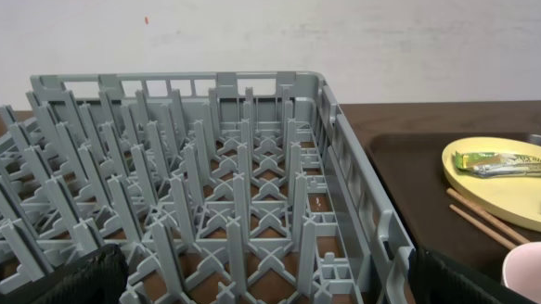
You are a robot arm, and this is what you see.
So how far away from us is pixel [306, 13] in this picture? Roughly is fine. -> 53 centimeters
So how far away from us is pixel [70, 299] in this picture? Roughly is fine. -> 7 centimeters
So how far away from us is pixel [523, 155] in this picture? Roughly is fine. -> 41 centimeters
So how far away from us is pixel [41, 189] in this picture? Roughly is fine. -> 34 centimeters
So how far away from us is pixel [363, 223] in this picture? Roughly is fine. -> 25 centimeters
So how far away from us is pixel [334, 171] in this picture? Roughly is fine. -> 34 centimeters
